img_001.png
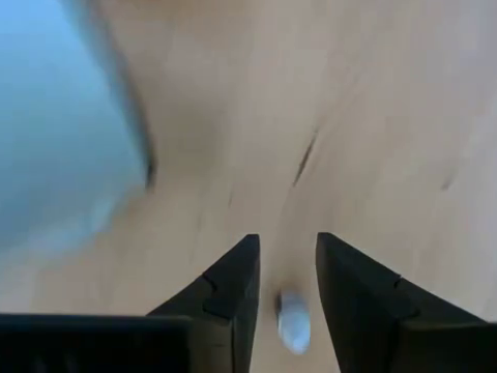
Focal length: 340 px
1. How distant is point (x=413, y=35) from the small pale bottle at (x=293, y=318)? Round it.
21 cm
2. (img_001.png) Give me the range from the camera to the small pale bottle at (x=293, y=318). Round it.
22 cm
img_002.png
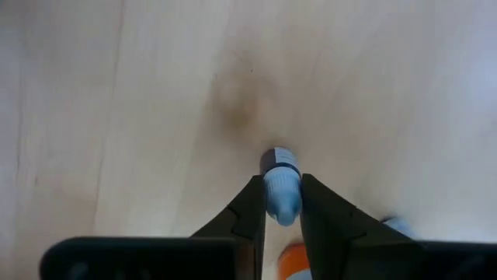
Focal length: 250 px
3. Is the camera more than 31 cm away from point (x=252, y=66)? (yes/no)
No
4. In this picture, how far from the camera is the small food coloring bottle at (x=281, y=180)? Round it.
10 cm
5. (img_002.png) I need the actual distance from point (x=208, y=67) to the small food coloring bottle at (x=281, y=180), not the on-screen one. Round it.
7 cm
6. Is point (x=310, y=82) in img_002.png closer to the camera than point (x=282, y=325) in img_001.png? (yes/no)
Yes
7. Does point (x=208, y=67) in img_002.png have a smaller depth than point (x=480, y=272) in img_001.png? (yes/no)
Yes
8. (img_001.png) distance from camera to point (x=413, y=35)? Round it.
23 cm
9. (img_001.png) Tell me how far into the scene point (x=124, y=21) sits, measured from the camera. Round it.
22 cm
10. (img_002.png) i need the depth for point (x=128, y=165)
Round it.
14 cm
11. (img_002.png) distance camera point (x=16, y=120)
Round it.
13 cm
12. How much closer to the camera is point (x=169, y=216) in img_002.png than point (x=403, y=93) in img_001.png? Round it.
8 cm
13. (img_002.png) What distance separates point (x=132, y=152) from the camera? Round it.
14 cm
